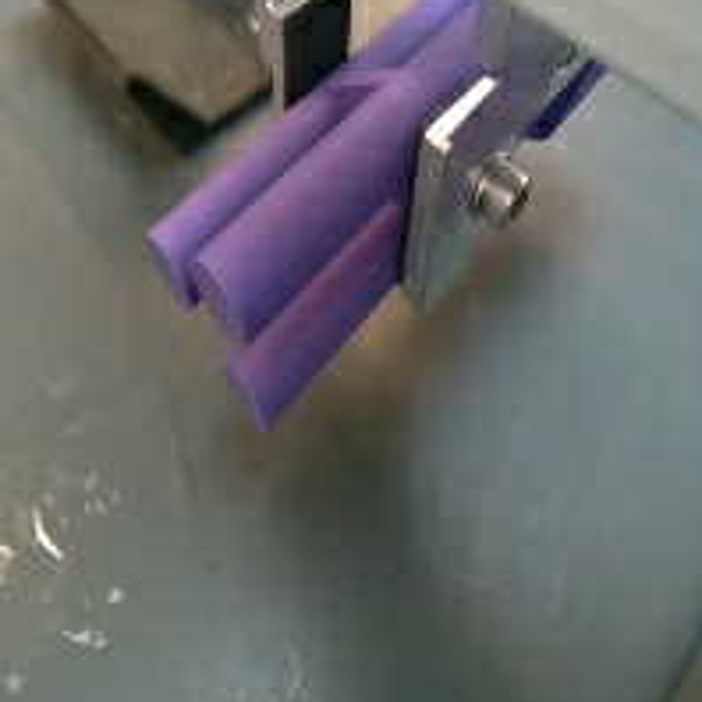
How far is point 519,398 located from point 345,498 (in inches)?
2.34

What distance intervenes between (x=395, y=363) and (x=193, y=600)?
80mm

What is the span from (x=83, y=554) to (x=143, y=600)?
0.068ft

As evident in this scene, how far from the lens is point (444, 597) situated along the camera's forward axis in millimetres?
148

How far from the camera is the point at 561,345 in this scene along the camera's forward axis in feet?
0.602

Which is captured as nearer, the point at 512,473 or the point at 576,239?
the point at 512,473

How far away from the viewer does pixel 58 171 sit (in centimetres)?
21.6

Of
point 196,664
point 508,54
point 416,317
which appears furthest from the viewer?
point 416,317

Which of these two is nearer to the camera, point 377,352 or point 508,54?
point 508,54

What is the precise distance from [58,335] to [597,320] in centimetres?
18.1

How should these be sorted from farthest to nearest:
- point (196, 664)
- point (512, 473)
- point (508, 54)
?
point (512, 473)
point (196, 664)
point (508, 54)

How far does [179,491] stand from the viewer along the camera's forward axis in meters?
0.159

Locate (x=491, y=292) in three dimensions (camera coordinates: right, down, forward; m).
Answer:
(0.048, -0.015, 0.193)

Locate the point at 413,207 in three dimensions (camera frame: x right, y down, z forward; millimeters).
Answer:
(13, -23, 117)

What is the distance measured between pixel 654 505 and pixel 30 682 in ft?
0.556

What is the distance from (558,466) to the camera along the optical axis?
6.50 inches

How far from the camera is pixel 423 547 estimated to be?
0.153 meters

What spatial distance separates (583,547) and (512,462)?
0.025 metres

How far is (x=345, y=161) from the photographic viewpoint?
10.5cm

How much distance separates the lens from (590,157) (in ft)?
0.736

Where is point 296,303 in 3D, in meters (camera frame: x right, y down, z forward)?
(-0.012, -0.008, 0.120)

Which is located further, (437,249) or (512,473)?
(512,473)

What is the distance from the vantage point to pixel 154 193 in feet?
0.694
